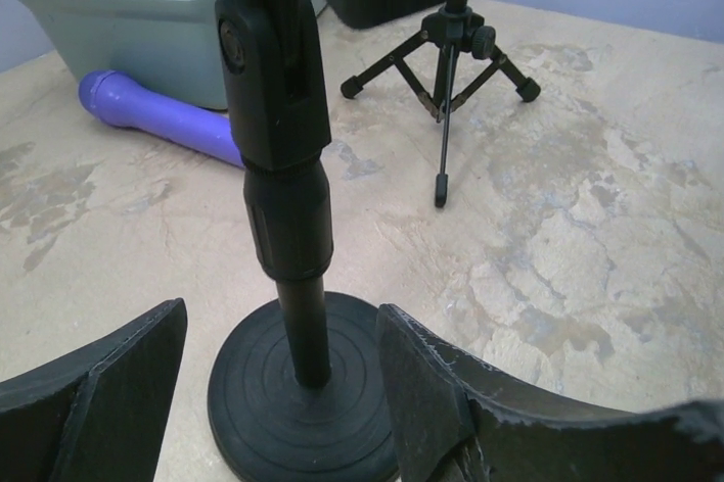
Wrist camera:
Operator: Along the gripper's pointing direction, how far is the fingertip plane from the small tripod support at pixel (454, 28)? (in inches)
Robot: About 8.7 inches along the axis.
Operator: How far does the stand at pixel (298, 404) sit to either side of the jaws? (in inches)
Robot: Estimate: 0.2 inches to the right.
Operator: How far must the arm move sideways so the gripper is aligned with the small tripod support at pixel (454, 28)? (in inches)
Robot: Something like 4.3 inches to the right.
